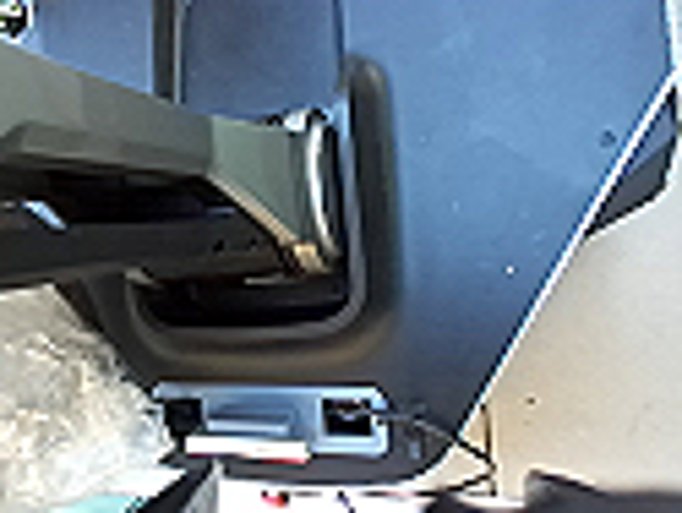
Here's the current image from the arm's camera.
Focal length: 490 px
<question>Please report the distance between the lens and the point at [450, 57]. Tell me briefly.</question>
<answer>It's roughly 41.4 centimeters from the lens.</answer>
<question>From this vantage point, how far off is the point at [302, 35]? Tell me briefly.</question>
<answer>It's roughly 45.4 centimeters from the lens.</answer>
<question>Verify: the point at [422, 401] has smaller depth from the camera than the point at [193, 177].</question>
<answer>No.</answer>
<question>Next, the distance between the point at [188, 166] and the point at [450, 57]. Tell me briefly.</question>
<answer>About 25.6 centimeters.</answer>
